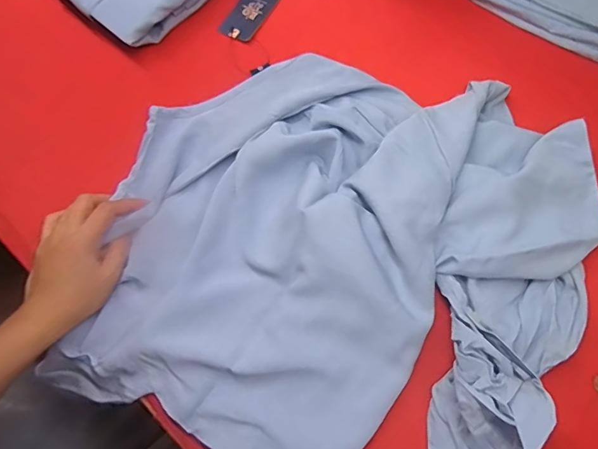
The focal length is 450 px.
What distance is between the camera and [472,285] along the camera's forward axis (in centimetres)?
42.4

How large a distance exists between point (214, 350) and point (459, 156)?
298 millimetres

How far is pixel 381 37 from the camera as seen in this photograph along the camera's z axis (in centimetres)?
57.3

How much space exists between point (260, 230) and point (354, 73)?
203 millimetres

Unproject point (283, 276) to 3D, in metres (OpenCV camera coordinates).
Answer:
(-0.012, 0.049, 0.456)

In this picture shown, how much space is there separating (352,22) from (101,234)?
0.39 meters

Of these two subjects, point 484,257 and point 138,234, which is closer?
point 484,257

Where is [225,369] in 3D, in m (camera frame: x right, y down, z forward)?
(-0.061, 0.126, 0.436)

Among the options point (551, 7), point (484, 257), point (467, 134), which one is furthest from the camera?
point (551, 7)

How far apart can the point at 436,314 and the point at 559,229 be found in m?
0.14

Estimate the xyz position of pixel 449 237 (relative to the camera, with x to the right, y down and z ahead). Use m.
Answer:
(0.152, 0.012, 0.439)

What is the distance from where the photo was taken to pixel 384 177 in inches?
16.67

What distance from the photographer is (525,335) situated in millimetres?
406

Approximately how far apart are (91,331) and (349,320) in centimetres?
24.9

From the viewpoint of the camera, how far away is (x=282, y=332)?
434mm

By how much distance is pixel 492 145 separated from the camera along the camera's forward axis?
17.60 inches

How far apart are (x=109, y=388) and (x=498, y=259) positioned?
0.39m

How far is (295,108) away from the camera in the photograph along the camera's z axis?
49.4cm

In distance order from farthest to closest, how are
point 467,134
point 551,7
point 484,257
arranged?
point 551,7 > point 467,134 > point 484,257

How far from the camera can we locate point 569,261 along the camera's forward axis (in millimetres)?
412

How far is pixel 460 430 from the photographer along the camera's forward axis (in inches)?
15.68

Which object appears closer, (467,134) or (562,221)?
(562,221)

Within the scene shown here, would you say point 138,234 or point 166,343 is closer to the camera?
point 166,343
